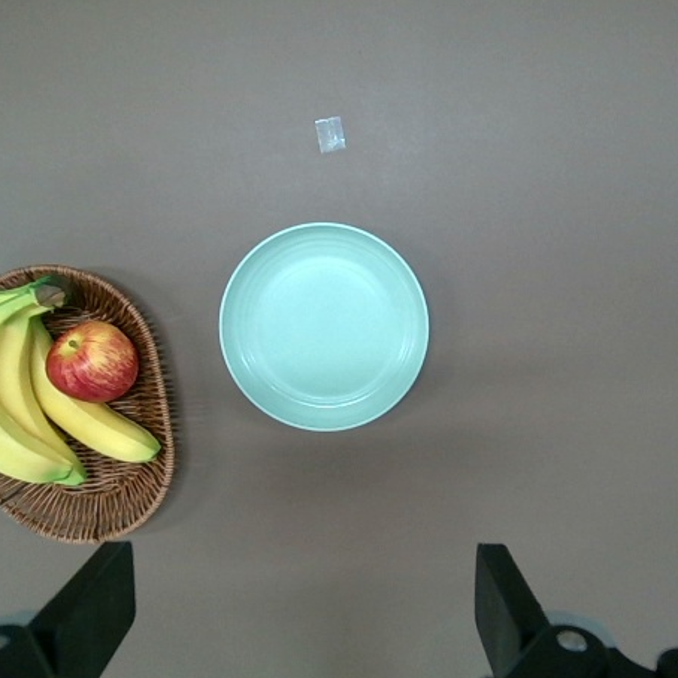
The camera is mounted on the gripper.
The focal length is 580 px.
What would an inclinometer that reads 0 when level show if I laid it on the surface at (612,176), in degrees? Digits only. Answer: 0
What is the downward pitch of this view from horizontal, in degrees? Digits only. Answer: 80
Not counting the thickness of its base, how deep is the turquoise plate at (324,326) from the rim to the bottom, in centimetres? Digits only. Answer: 1.9
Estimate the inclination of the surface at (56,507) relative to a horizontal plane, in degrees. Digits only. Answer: 27
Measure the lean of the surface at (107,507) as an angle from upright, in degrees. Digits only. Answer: 57
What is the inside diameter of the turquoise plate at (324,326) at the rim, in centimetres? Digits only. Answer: 18.6
